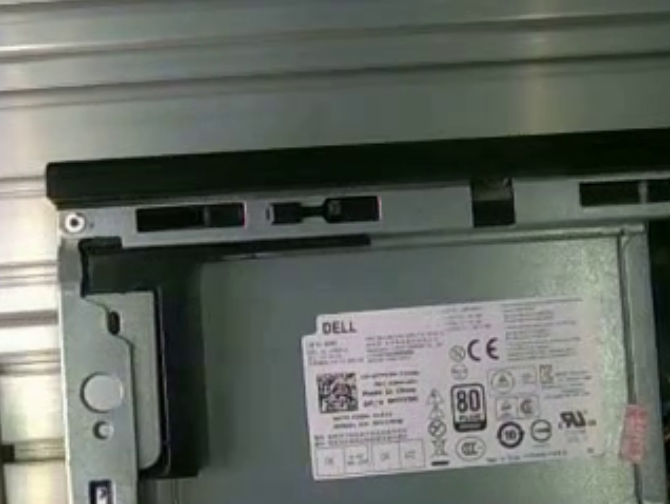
Operator: What is the depth value of pixel (502,327)?
Robot: 22.3 cm
Operator: Checking: how far is pixel (513,117) from my camera right now?
Robot: 39.7 cm
Operator: what depth is pixel (380,169) at
Robot: 21.1 cm
Operator: distance camera pixel (559,57)
Robot: 40.3 cm
Operator: How far is pixel (251,416) from where the picture was taken?
Robot: 21.1 cm
Operator: I want the one farther from the camera, pixel (365,20) or pixel (266,224).
Robot: Pixel (365,20)
